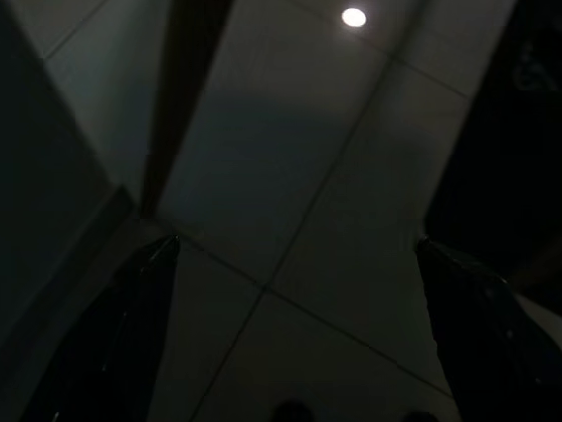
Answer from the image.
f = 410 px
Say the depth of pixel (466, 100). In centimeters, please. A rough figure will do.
88 centimeters
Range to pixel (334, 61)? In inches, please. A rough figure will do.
34 inches
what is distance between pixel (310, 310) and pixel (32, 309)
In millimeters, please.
419 millimeters
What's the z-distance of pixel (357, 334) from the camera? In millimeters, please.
695 millimeters
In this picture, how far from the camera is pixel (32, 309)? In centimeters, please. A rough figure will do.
56 centimeters
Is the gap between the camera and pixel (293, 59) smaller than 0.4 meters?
no
